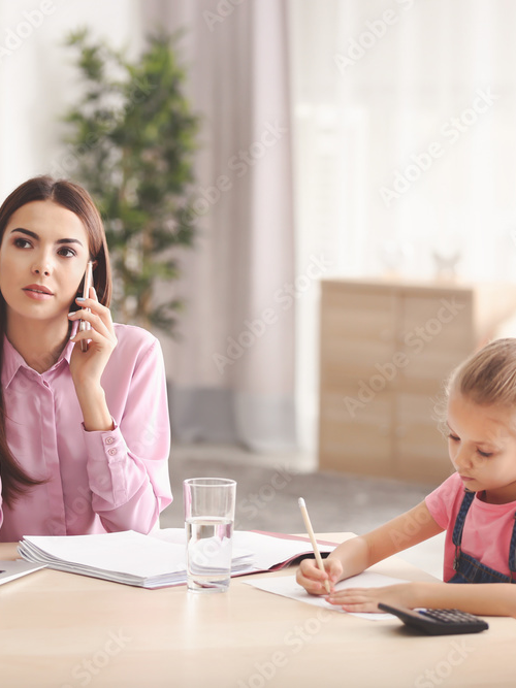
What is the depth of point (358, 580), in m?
3.35
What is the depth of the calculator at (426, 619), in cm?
314.2
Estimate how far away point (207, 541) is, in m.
3.31
